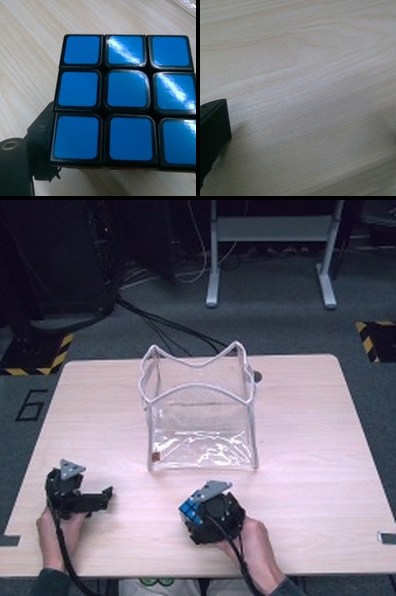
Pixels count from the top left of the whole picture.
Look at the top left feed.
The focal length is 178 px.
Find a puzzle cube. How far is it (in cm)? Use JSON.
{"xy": [127, 99], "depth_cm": 6.7}
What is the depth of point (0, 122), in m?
0.12
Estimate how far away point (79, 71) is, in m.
0.07
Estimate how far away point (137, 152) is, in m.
0.06
